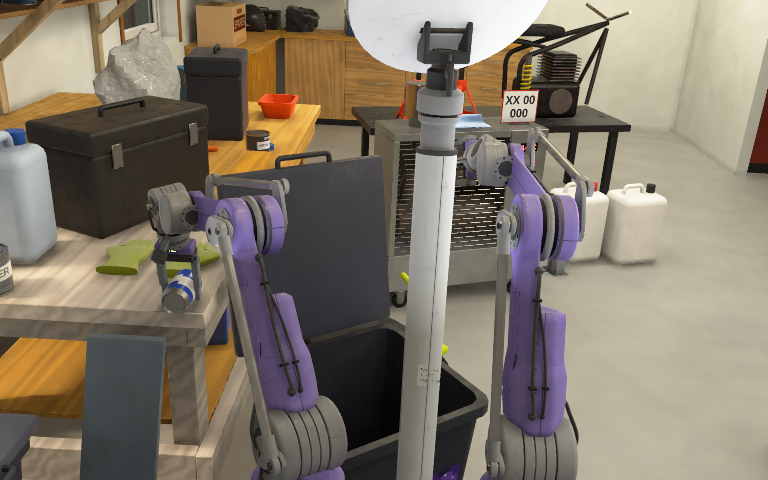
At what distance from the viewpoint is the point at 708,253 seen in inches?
179.54

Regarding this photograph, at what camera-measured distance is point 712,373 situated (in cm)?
323.1

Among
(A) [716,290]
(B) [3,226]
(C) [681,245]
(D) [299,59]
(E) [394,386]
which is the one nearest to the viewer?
(B) [3,226]

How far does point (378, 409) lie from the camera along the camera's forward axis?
197.8 cm

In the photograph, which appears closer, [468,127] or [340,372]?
[340,372]

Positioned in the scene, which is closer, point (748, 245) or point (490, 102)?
point (748, 245)

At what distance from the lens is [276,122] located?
3.296 metres

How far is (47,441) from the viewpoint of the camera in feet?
6.206

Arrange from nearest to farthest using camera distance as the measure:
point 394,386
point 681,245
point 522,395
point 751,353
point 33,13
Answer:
point 522,395, point 394,386, point 33,13, point 751,353, point 681,245

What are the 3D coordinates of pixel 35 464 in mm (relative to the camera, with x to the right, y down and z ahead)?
(-925, 596, 1890)

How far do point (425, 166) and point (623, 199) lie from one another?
141.10 inches

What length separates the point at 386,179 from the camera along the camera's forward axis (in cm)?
347.1

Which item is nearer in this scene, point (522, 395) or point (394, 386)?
point (522, 395)

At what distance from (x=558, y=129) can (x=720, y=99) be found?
2.617 metres

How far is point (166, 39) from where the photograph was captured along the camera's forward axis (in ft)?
18.236

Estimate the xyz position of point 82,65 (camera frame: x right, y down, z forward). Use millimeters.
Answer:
(-1701, -985, 4019)

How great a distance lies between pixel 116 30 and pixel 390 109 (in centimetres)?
190.5

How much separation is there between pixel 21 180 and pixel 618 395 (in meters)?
2.433

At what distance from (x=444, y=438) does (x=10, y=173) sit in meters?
1.177

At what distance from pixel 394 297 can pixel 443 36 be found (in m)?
2.853

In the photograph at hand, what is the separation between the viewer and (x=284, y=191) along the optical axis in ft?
3.817

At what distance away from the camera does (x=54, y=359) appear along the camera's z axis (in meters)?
2.255

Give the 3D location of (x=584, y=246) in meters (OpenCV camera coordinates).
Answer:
(1.204, 0.039, 4.278)
